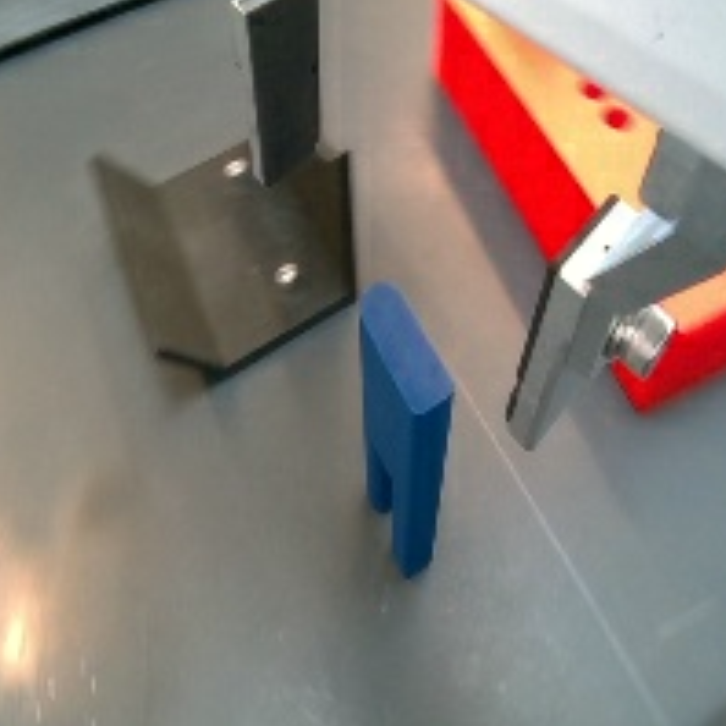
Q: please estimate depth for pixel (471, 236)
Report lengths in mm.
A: It's roughly 332 millimetres from the lens.
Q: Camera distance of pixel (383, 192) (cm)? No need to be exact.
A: That's 35 centimetres.
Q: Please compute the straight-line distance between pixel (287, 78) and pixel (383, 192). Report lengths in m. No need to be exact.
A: Just about 0.20 metres.
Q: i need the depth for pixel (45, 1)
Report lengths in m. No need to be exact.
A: About 0.43 metres.
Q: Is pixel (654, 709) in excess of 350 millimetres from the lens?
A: nope
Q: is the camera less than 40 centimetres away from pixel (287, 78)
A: yep
